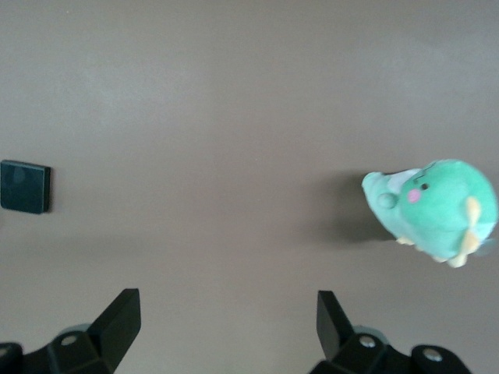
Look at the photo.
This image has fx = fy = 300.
**Question:** Ignoring left-right and up-down, how far ahead of the fingers along the gripper's axis is the plush?
**Answer:** 18.9 cm.

**Question:** Side offset from my fingertips to the plush?
**Answer:** Right 23.2 cm.

